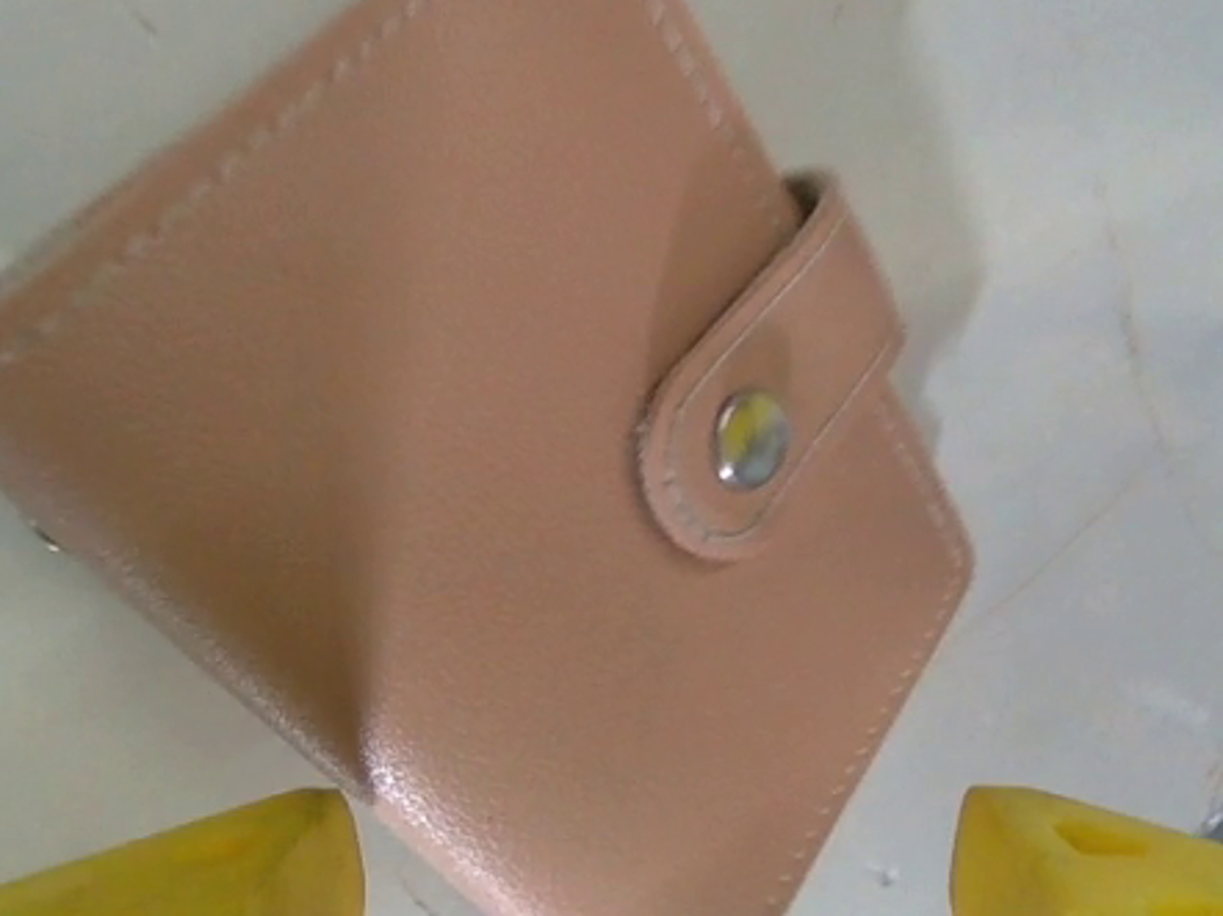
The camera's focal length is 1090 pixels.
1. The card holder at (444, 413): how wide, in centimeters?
7.6 cm
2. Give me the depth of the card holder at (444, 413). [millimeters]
91 mm
